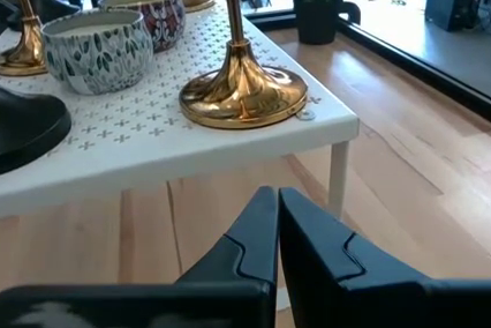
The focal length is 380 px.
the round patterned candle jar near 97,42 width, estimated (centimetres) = 5.8
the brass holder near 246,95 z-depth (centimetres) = 17.4
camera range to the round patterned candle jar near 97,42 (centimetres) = 19.4
